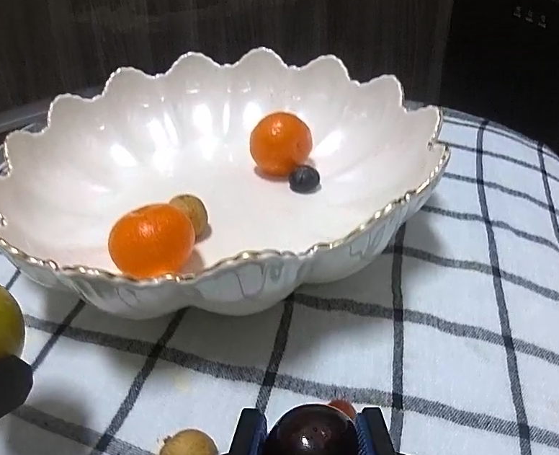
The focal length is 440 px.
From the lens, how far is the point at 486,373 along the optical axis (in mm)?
188

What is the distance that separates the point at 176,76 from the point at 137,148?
2.99 inches

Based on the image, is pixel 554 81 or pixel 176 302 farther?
pixel 554 81

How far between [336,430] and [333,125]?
0.276 metres

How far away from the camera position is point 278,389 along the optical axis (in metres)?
0.191

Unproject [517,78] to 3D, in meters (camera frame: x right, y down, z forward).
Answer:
(0.355, -0.242, 0.586)

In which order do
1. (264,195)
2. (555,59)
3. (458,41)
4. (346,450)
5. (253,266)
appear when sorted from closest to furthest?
(346,450)
(253,266)
(264,195)
(555,59)
(458,41)

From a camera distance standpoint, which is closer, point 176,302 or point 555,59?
point 176,302

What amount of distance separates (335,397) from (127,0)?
68.1 cm

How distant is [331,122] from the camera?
0.345 meters

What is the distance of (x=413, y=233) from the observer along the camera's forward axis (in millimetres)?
279

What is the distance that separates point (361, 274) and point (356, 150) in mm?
112

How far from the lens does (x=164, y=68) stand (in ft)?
2.336

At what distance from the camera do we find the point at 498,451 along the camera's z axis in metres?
0.155

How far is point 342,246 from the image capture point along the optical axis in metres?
0.178

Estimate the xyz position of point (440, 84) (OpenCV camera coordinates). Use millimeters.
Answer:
(306, -290, 799)

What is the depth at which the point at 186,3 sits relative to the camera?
2.136ft

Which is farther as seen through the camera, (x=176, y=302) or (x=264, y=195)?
(x=264, y=195)

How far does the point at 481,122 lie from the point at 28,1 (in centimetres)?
68.1

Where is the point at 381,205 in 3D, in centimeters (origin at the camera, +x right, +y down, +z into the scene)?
(6.2, -1.4, 26.6)

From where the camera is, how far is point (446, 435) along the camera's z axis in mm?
165

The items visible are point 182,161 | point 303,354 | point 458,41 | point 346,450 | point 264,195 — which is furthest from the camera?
point 458,41

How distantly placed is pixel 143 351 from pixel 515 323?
0.197 meters
